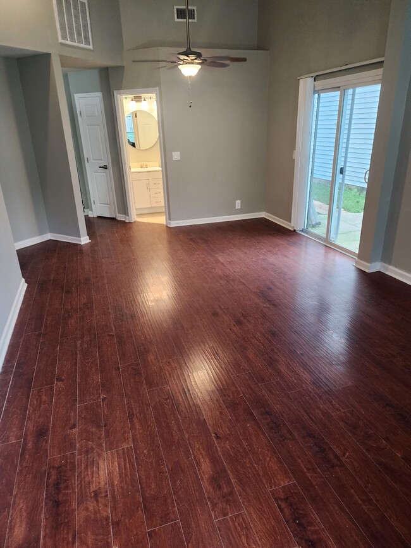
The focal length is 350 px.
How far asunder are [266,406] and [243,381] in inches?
10.6

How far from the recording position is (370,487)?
65.7 inches

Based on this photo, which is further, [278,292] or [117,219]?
[117,219]

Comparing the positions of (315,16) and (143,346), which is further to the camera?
(315,16)

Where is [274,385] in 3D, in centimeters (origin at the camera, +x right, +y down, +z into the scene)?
(47, 76, 235)

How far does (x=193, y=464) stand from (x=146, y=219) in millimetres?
5637

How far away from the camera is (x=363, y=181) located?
4.17 metres

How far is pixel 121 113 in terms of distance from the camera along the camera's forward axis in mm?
5938

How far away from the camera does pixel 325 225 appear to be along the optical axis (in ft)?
16.9

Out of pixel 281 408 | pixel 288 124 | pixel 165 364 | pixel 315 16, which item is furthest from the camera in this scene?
pixel 288 124

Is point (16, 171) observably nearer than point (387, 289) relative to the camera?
No

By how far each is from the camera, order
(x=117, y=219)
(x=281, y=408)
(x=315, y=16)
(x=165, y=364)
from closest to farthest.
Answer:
(x=281, y=408)
(x=165, y=364)
(x=315, y=16)
(x=117, y=219)

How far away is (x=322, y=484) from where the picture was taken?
5.54ft

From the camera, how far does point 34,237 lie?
18.1ft

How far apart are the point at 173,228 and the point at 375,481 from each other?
5.01 metres

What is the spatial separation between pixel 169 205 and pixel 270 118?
2.30 metres

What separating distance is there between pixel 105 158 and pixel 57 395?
5.23m

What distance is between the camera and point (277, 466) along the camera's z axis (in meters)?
1.79

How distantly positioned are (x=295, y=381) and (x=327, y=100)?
12.9ft

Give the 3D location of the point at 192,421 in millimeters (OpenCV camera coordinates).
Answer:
(-78, 883, 2080)

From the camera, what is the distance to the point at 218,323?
3139mm

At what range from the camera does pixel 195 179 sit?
19.9 feet

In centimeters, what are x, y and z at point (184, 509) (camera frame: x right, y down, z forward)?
(-10, 108, 160)
